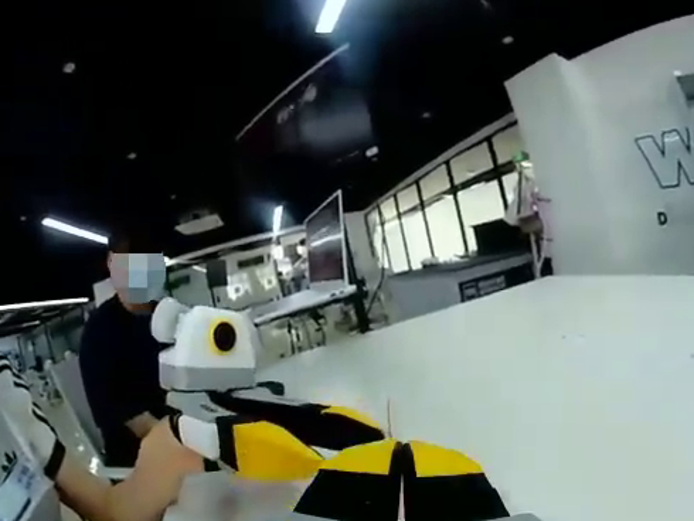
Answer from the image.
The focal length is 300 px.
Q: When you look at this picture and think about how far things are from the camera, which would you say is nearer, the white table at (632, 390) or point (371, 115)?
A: the white table at (632, 390)
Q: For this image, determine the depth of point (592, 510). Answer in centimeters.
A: 8.8 cm
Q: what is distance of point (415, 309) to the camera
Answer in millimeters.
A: 2962 mm
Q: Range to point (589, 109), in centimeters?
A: 185.5 cm
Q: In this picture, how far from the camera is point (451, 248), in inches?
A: 196.0 in
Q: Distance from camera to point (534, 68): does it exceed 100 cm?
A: yes
